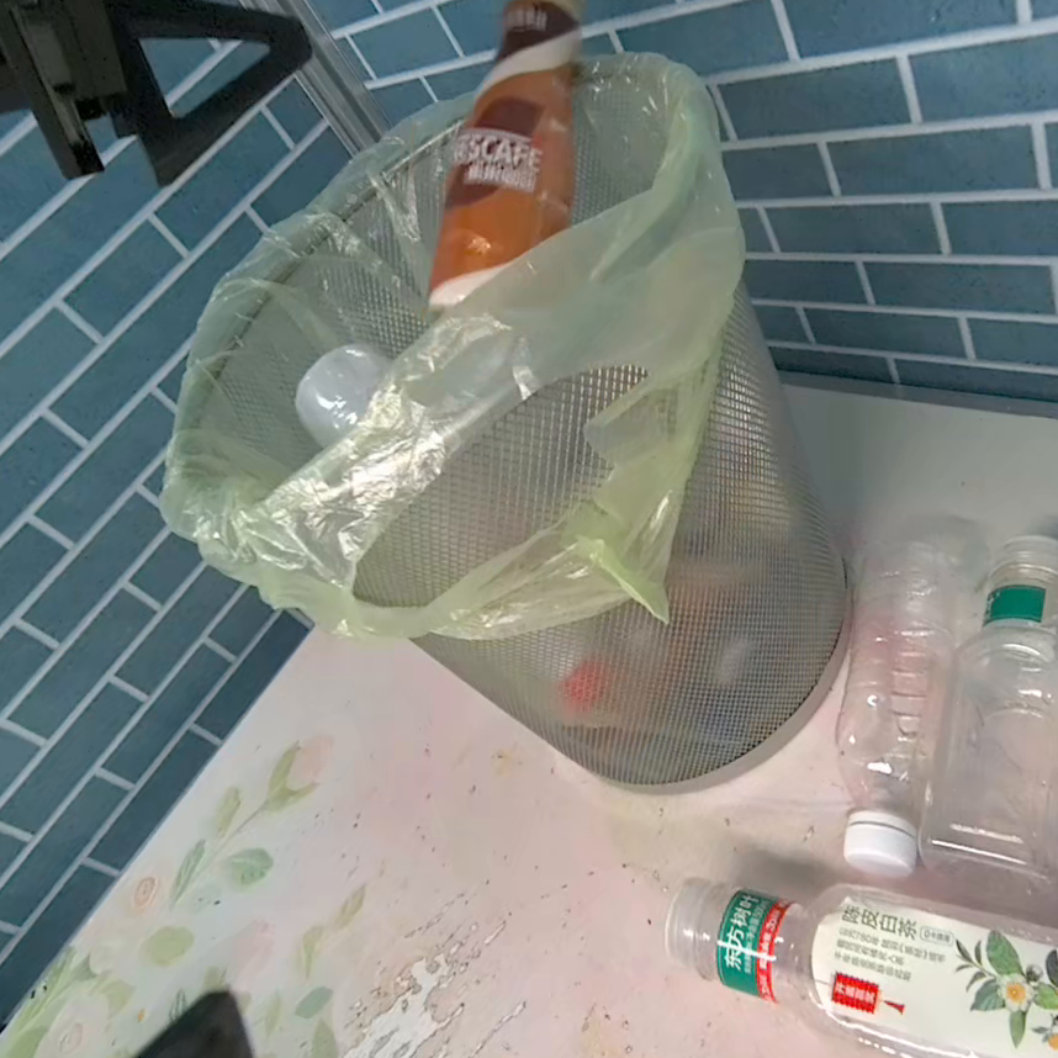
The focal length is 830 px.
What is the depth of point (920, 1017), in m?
0.318
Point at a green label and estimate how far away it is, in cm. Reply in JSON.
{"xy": [750, 922], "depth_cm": 37.5}
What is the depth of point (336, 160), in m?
0.745
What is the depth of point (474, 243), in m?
0.325
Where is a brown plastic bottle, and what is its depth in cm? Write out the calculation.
Location: (512, 152)
Edge pixels: (467, 119), (572, 136)
Size in pixels = sqrt((572 - 467)^2 + (136 - 119)^2) = 106 px
Real size: about 4.3 cm
Depth = focal length * real size / size in pixels = 830 * 4.3 / 106 = 33.7 cm
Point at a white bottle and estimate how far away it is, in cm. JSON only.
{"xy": [922, 567], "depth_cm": 49.9}
